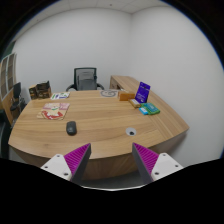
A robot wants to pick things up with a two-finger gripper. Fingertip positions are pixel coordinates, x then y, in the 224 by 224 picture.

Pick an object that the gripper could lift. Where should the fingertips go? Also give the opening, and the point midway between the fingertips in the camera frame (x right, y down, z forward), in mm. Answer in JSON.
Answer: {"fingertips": [[64, 129], [78, 127]], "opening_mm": 84, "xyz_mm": [-234, 98, 461]}

